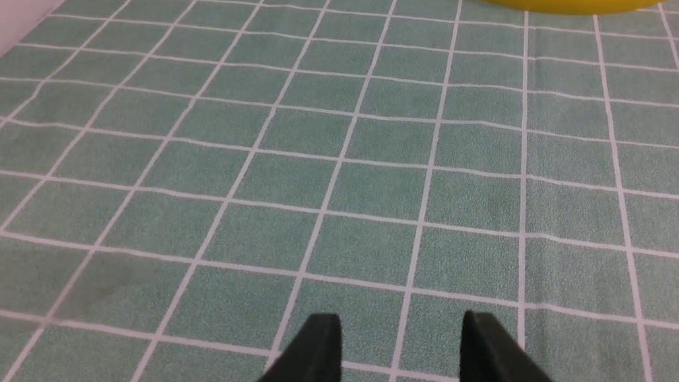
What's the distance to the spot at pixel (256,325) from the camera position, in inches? 10.2 inches
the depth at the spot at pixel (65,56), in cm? 42.5 centimetres
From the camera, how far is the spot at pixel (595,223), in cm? 28.9 centimetres
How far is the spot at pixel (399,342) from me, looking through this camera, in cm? 24.4 centimetres
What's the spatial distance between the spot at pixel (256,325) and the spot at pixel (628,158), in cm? 21.6 centimetres
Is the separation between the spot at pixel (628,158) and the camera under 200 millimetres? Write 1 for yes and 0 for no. 0
